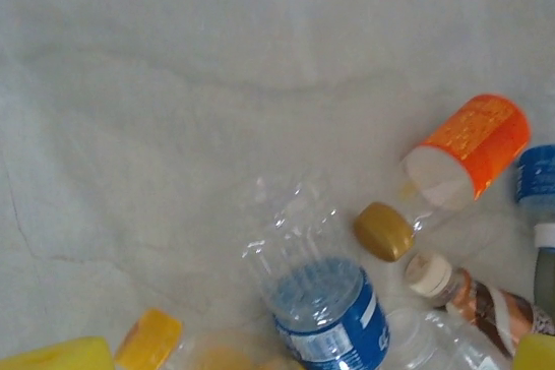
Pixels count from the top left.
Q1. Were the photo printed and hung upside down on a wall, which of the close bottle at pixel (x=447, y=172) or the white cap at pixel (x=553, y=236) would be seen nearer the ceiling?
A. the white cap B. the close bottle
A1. A.

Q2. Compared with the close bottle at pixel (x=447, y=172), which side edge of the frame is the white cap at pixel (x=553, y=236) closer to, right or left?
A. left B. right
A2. B.

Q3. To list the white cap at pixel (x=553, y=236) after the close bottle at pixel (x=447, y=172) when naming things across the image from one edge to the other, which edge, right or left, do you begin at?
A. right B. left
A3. B.

